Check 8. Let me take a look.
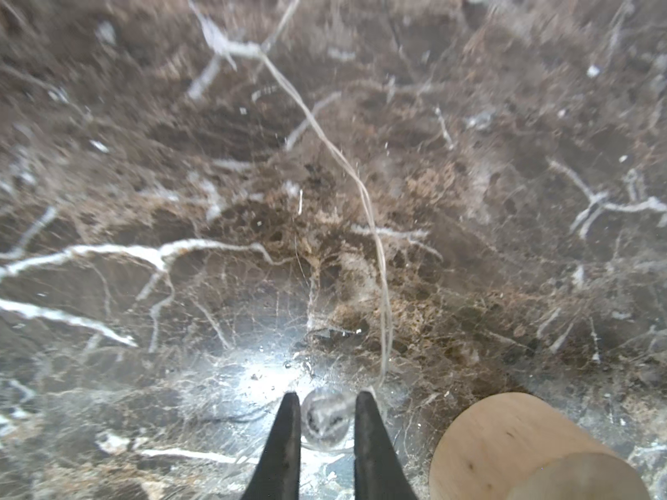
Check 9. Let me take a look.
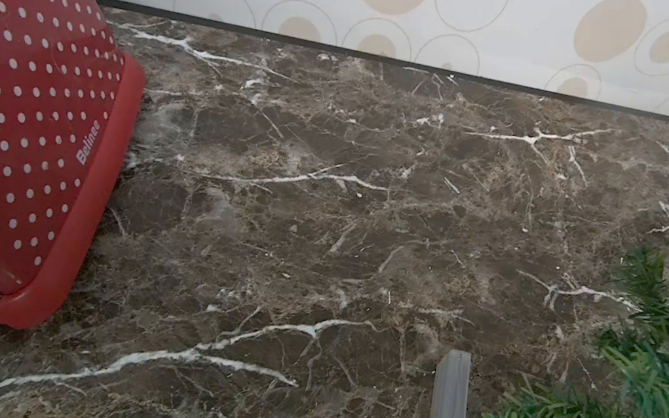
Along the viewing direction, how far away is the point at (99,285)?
42.0 centimeters
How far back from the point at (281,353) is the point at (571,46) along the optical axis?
22.2 centimeters
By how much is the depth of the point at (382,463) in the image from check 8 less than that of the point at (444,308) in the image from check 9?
37.5 centimeters
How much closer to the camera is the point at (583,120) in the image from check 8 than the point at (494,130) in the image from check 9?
40.5 centimeters
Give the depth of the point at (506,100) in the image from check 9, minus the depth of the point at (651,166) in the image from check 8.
43.0 centimeters
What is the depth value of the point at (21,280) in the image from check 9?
36.6 centimeters
